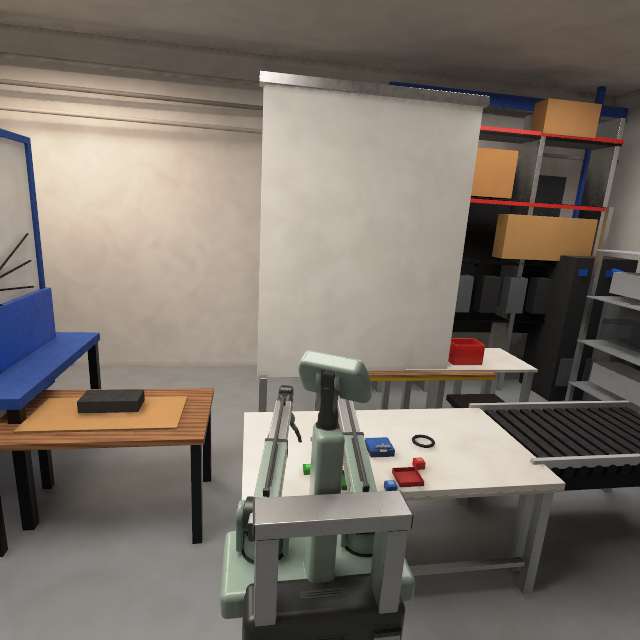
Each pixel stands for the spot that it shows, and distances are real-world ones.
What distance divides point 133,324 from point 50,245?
1.303 metres

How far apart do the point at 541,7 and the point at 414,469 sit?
12.434 ft

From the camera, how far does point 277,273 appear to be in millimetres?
3403

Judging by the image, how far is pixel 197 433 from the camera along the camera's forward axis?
8.405ft

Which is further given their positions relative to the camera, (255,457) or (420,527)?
(420,527)

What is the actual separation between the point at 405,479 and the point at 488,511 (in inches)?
54.17

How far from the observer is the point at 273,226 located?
10.849 ft

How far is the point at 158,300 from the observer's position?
540.6 cm

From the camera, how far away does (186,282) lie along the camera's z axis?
540.4 cm

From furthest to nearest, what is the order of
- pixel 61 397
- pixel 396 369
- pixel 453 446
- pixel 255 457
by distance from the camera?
1. pixel 396 369
2. pixel 61 397
3. pixel 453 446
4. pixel 255 457

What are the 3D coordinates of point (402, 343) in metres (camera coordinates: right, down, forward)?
(0.722, 0.206, 3.728)

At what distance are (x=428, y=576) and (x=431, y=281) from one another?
7.123 feet

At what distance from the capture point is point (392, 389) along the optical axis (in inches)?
208.40

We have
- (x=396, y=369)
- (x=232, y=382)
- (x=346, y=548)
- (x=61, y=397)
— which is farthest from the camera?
(x=232, y=382)

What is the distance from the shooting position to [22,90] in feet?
15.173

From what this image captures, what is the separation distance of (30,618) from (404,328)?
304.5 centimetres

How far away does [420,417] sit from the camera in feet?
9.594

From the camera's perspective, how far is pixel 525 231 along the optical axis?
16.080ft

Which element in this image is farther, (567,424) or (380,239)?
(380,239)

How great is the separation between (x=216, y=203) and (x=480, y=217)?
333.7 centimetres

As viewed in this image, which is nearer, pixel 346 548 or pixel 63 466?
pixel 346 548

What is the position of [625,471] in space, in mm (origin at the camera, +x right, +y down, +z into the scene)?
(1822, 904, 2542)

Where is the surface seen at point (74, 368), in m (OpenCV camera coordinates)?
(-3.092, 0.611, 5.369)
